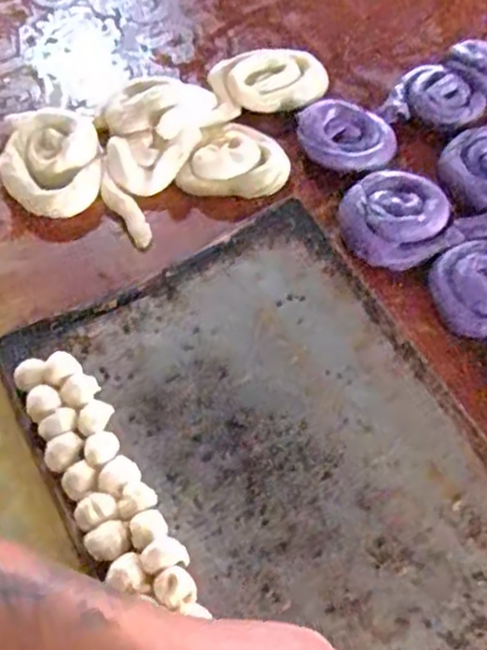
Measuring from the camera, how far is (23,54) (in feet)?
2.78

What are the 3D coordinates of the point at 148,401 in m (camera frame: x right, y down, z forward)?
(-0.083, 0.066, 0.612)

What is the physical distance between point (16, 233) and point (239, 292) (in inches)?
9.36

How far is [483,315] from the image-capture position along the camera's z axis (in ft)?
2.18

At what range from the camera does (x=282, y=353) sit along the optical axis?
63.4 cm

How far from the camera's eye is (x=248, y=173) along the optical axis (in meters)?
0.73

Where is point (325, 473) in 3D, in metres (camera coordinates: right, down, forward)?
(0.067, 0.122, 0.587)

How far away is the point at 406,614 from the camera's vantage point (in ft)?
1.76

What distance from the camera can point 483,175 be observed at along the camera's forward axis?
755mm

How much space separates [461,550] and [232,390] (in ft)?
0.73

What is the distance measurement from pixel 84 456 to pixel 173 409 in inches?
3.45

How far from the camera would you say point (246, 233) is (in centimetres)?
68.6

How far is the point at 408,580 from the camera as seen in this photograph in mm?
549

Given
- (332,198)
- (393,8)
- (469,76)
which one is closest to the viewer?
(332,198)

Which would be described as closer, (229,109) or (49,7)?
(229,109)

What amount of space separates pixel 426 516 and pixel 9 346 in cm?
38.4

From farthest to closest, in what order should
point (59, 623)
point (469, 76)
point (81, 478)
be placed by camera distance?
1. point (469, 76)
2. point (81, 478)
3. point (59, 623)

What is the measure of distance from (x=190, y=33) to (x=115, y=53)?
105mm

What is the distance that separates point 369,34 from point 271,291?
1.458ft

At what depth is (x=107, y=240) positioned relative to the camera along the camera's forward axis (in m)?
0.70

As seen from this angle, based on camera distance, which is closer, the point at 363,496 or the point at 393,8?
the point at 363,496

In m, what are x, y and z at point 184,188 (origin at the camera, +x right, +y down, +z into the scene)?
(-0.062, -0.144, 0.731)

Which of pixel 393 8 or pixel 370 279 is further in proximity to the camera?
pixel 393 8
